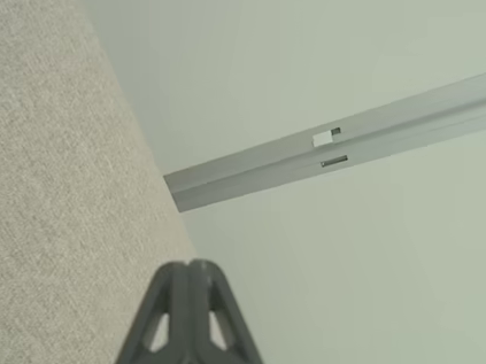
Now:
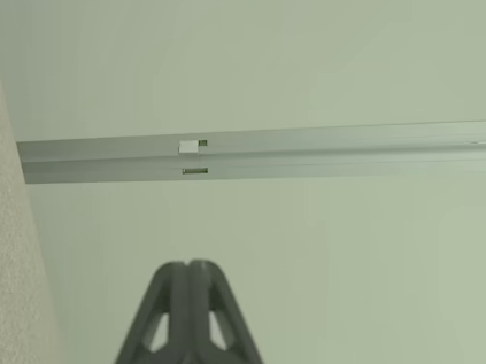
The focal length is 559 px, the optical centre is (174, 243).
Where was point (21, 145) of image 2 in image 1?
[162, 179]
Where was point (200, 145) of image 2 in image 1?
[333, 134]
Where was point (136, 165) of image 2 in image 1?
[273, 171]
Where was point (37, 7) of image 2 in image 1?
[150, 49]
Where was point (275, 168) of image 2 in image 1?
[419, 136]
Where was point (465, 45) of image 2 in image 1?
out of view
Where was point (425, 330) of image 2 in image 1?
out of view
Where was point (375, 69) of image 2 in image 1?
out of view
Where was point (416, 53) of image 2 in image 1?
out of view
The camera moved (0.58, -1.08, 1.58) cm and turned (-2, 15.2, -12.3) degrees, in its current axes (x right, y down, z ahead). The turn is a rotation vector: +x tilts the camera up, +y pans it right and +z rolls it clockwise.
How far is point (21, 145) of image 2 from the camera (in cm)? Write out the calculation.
In image 1: (162, 179)
Lens distortion: small
Without the rotation = (162, 179) rotated by (2, -15.2, 12.3) degrees = (27, 139)
Shift in x = 27 − 21 = 6 px, too small to triangulate
Depth by eye ≈ 74.9 cm
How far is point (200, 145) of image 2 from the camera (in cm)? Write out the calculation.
In image 1: (333, 134)
Lens distortion: small
Without the rotation = (333, 134) rotated by (2, -15.2, 12.3) degrees = (203, 138)
Shift in y = 138 − 145 = -7 px, too small to triangulate
Depth by eye ≈ 72.4 cm
